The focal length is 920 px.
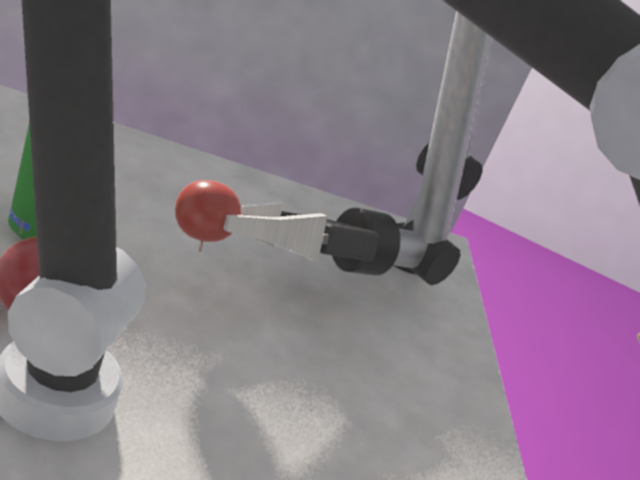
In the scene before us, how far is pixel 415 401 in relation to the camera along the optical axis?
34.76 inches

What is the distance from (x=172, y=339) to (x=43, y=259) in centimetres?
22.0

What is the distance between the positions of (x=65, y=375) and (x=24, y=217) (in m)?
0.261

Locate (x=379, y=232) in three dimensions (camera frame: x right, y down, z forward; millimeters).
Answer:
(60, -8, 932)

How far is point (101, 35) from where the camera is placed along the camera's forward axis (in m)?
0.575

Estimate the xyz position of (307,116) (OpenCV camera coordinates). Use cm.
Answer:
(-1.7, -17.0, 126.6)

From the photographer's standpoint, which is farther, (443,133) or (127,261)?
(443,133)

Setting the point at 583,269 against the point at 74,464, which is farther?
the point at 583,269

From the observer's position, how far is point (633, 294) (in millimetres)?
3333

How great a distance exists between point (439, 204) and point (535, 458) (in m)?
1.500

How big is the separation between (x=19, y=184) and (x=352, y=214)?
32.8 centimetres

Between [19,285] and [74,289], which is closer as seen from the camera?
[74,289]

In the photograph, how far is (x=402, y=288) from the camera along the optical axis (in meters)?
1.059

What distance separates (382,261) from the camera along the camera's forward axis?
0.942 m

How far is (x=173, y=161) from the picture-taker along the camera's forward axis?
3.697 feet

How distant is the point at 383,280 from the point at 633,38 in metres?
0.612

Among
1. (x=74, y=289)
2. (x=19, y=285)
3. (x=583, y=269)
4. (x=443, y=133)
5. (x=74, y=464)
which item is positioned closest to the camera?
(x=74, y=289)

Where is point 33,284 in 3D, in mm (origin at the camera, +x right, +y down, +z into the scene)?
(-200, 31, 641)

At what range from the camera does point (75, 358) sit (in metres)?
0.645

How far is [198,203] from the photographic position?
2.662 ft

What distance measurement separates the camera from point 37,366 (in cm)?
65.7

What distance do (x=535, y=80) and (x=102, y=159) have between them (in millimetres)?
2784

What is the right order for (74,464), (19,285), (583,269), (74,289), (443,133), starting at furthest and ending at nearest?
1. (583,269)
2. (443,133)
3. (19,285)
4. (74,464)
5. (74,289)
